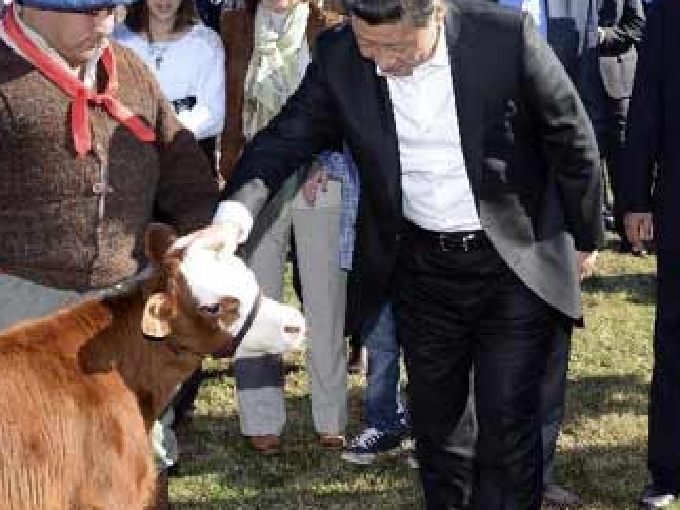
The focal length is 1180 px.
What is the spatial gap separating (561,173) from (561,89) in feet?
0.94

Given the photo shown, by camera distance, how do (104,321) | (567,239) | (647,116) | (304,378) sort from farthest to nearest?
(304,378)
(647,116)
(567,239)
(104,321)

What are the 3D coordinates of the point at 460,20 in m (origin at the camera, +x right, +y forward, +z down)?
(0.39, 3.88, -0.77)

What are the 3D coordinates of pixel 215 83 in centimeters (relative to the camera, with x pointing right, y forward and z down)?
(-61, 581, -85)

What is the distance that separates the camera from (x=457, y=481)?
4528mm

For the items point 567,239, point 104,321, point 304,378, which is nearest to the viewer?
point 104,321

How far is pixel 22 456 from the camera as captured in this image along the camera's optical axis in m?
3.08

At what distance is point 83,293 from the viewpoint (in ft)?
12.0

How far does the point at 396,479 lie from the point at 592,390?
6.18ft

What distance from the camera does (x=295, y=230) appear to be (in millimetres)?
6047

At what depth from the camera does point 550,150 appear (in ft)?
13.2

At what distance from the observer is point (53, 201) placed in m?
3.52

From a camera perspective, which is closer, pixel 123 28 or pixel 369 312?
pixel 369 312

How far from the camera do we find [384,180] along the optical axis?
4.01 m

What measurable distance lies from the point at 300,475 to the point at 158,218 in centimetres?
234

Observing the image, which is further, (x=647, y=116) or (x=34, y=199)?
(x=647, y=116)

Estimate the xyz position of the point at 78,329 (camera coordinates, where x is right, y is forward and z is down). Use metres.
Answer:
(-0.74, 3.33, 0.21)

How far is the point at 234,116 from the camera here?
6.02 meters

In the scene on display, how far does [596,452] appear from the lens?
631cm

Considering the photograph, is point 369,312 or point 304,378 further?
point 304,378

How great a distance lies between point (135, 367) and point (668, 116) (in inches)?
117

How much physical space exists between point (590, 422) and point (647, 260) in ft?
14.0

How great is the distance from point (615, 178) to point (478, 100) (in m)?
1.90
